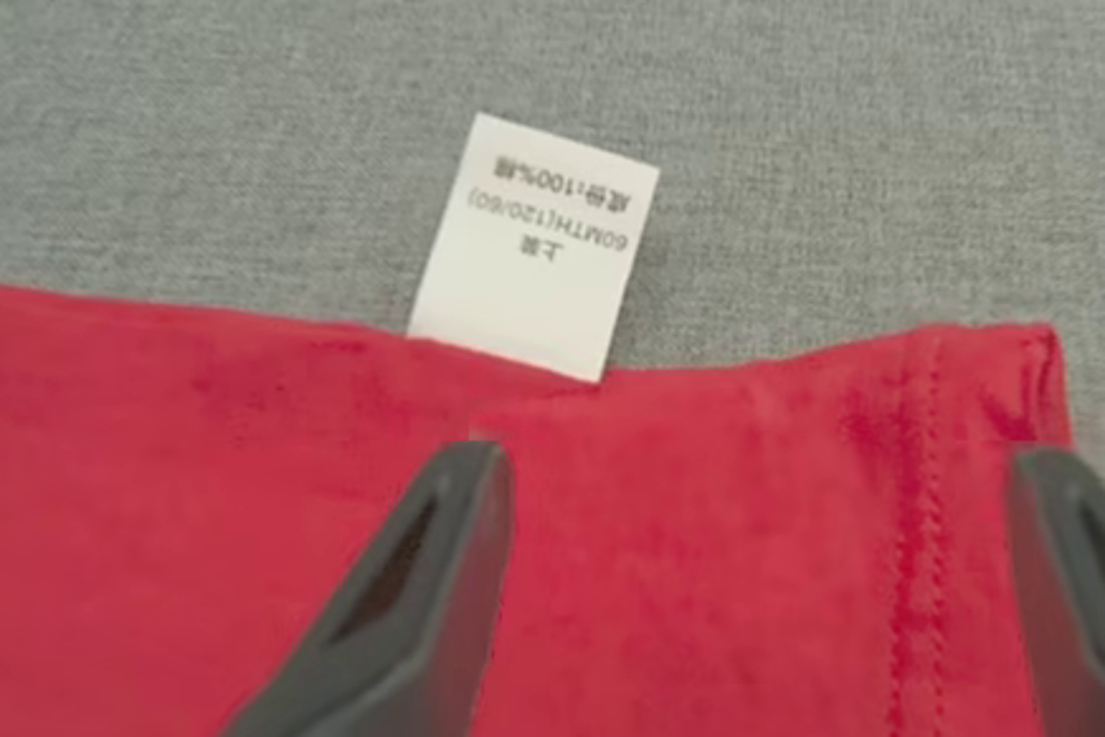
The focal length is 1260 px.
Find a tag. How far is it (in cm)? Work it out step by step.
Pixel: (538, 241)
Endpoints: (502, 356), (565, 140)
Size in the image = √((565 - 502)² + (356 - 140)²) = 225 px
Physical size ≈ 3.0 cm
Distance = focal length · physical size / size in the image = 1260 · 3.0 / 225 = 16.8 cm
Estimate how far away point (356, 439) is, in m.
0.160
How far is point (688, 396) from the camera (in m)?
0.163
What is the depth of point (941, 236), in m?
0.186
